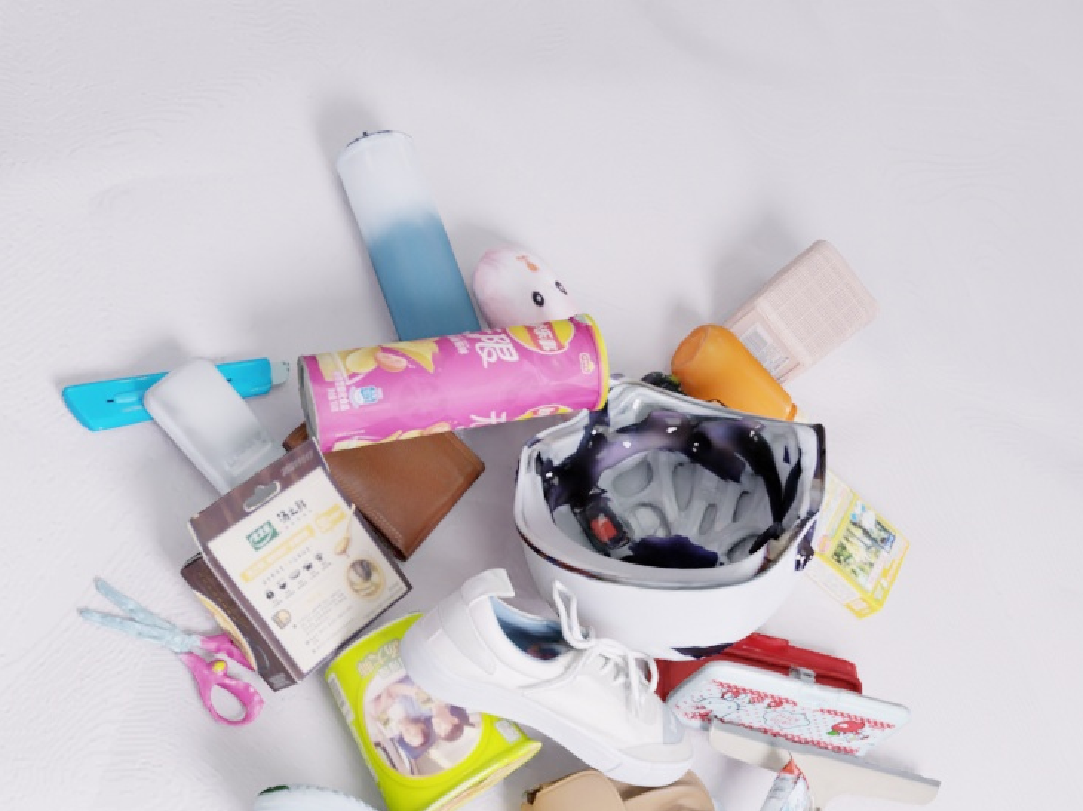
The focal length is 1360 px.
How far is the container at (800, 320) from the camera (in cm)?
123.5
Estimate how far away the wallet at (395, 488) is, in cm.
99.8
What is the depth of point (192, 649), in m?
0.880
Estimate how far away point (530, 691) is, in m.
0.861
